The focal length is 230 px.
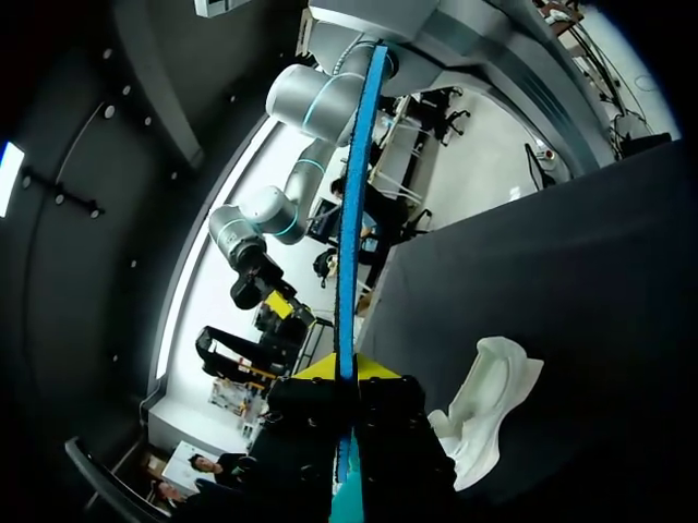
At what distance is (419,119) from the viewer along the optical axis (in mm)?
2827

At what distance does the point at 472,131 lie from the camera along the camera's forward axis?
2.121 metres

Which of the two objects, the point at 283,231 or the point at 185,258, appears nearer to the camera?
the point at 283,231

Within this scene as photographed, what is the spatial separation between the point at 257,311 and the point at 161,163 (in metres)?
2.352

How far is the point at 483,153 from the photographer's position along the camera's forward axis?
1.814 meters

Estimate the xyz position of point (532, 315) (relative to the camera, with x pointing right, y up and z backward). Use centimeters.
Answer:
(31.2, -8.2, -28.9)

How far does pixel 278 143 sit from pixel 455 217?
9.345 feet

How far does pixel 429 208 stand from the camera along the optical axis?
2618mm

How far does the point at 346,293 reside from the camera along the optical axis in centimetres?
8.5

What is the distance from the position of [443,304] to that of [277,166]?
3.334m

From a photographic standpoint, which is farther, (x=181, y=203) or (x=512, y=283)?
(x=181, y=203)

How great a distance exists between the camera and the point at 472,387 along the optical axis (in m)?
0.276

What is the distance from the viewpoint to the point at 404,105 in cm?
313.0

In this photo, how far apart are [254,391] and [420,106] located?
4.603 metres

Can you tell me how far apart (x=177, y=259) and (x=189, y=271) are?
0.803ft

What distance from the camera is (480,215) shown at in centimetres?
53.9

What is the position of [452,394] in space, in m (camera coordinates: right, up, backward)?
(0.214, -0.262, -0.383)

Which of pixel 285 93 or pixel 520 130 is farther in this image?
pixel 520 130

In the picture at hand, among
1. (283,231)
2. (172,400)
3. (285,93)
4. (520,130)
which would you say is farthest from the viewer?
(172,400)

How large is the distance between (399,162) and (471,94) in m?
1.800

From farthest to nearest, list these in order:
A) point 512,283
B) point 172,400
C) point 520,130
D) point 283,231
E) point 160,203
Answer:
point 172,400
point 160,203
point 520,130
point 283,231
point 512,283

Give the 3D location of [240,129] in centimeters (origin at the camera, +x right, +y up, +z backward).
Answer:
(-157.8, 203.7, -269.0)

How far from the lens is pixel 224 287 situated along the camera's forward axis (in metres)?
2.881
